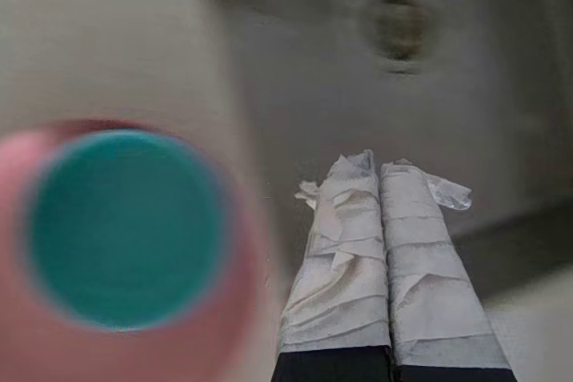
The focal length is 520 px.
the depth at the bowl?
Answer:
31.3 centimeters
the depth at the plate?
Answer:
31.7 centimeters
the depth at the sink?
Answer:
67.6 centimeters
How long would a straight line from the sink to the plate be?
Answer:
57.5 centimeters
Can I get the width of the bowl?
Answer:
10.6 centimeters
